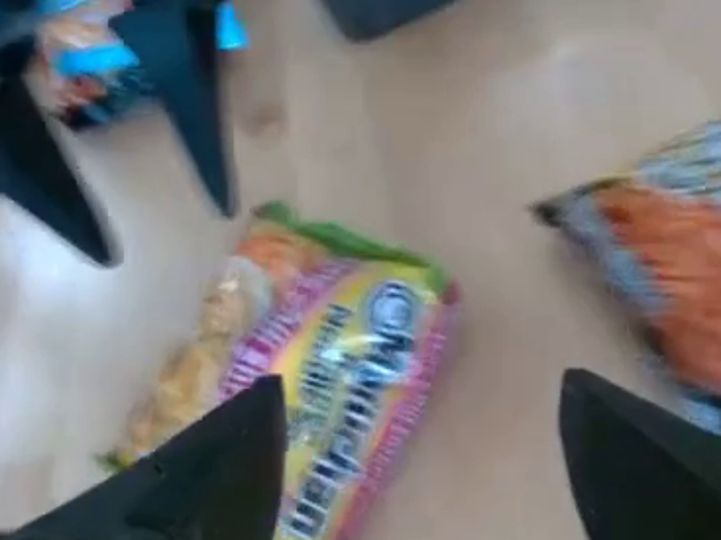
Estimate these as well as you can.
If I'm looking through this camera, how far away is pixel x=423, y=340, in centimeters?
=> Pixel x=423, y=340 sits about 23.2 centimeters away.
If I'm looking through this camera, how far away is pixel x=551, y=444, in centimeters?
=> Pixel x=551, y=444 sits about 21.0 centimeters away.
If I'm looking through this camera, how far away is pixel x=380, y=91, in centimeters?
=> Pixel x=380, y=91 sits about 33.7 centimeters away.
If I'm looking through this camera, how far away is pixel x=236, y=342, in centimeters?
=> Pixel x=236, y=342 sits about 24.9 centimeters away.
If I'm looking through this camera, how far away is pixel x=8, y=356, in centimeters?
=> Pixel x=8, y=356 sits about 34.6 centimeters away.
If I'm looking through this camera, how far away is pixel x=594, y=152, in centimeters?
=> Pixel x=594, y=152 sits about 26.4 centimeters away.
